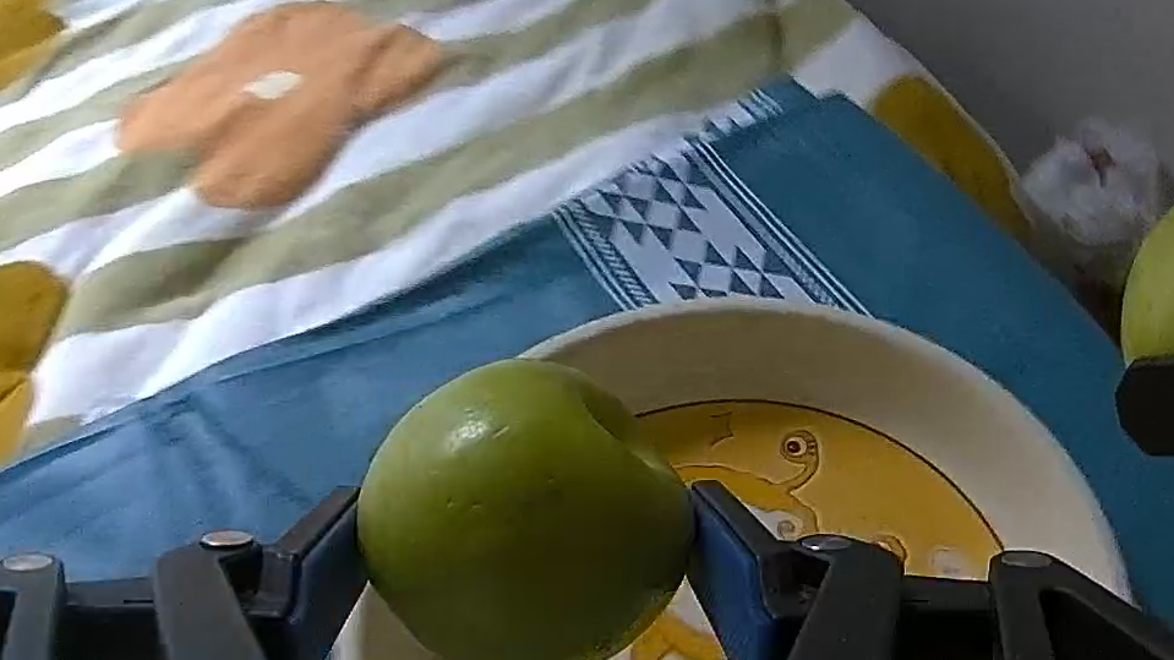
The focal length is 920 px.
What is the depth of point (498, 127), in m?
0.692
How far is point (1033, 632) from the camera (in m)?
0.078
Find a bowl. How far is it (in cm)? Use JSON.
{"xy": [834, 419], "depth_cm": 26.0}
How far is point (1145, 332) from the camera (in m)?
0.137
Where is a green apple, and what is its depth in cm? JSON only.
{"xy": [528, 534], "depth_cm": 12.0}
